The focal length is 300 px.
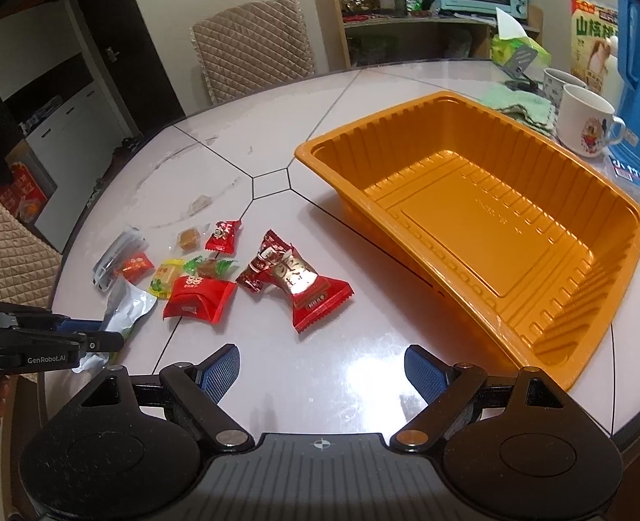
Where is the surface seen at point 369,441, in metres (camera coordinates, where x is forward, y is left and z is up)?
(0.055, -0.010, -0.037)

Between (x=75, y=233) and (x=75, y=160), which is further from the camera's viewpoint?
(x=75, y=160)

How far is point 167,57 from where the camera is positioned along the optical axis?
1.06 m

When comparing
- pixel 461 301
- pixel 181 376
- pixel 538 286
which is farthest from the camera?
pixel 538 286

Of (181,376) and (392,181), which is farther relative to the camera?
(392,181)

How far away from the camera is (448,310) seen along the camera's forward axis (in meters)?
0.22

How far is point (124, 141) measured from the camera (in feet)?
8.19

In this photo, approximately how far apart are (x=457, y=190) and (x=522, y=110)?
219 millimetres

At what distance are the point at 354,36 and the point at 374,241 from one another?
1329 millimetres

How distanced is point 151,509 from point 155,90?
10.754 feet

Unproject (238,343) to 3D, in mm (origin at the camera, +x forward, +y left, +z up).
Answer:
(236, 66, -66)

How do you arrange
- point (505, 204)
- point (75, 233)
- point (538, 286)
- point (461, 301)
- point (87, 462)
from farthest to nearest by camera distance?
point (75, 233) → point (505, 204) → point (538, 286) → point (461, 301) → point (87, 462)

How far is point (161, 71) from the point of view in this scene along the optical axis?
7.274 feet

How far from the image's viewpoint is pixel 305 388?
0.669 ft

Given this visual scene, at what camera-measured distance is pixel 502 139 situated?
0.27 meters

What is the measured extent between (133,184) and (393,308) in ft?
1.57

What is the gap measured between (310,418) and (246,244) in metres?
0.18

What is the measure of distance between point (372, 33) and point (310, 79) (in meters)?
0.91

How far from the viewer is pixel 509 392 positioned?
73mm

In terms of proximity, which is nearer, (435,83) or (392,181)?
(392,181)

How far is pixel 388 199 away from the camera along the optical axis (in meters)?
0.30

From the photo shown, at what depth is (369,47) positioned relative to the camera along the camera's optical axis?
1165mm

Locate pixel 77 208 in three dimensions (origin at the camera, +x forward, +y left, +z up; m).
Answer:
(1.818, 1.872, 0.425)
